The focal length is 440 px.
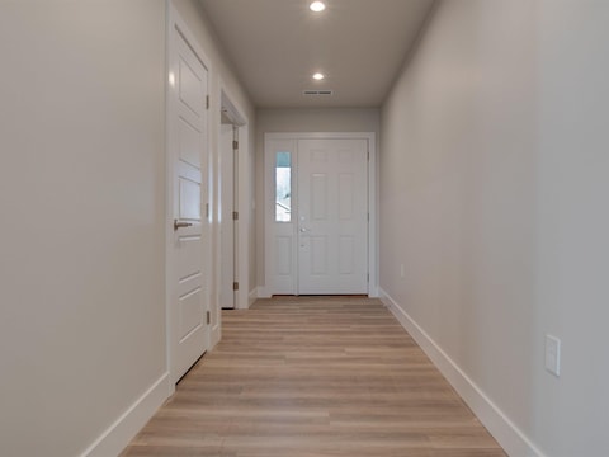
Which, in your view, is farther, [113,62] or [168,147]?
[168,147]

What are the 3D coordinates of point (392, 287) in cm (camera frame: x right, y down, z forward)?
(94, 63, 470)

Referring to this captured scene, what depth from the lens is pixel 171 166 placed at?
2.36 metres

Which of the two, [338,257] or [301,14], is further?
[338,257]

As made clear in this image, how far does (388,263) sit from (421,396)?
2.67 meters

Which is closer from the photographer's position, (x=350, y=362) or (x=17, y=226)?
(x=17, y=226)

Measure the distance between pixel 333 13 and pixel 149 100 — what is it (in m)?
1.67

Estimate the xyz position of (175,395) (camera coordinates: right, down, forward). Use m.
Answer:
(-0.70, 0.90, 2.37)

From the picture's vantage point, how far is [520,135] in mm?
1674

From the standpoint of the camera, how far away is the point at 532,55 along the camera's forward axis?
1593 millimetres

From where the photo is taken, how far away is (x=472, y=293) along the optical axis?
2.21 m

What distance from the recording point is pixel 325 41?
360 centimetres

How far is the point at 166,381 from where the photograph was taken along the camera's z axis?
2316mm

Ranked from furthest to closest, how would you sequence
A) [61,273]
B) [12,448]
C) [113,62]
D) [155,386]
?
[155,386] → [113,62] → [61,273] → [12,448]

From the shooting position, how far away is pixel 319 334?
3730 millimetres

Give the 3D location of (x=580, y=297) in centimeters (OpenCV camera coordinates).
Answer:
(81, 20, 130)

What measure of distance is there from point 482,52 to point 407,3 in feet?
3.71

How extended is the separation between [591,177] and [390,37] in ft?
8.76

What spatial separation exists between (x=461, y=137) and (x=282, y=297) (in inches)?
145

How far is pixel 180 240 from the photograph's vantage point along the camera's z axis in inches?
99.3

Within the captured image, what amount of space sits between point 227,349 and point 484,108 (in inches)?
92.8

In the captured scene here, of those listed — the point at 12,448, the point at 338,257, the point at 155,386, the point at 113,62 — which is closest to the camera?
the point at 12,448

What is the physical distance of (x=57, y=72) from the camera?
1333 mm
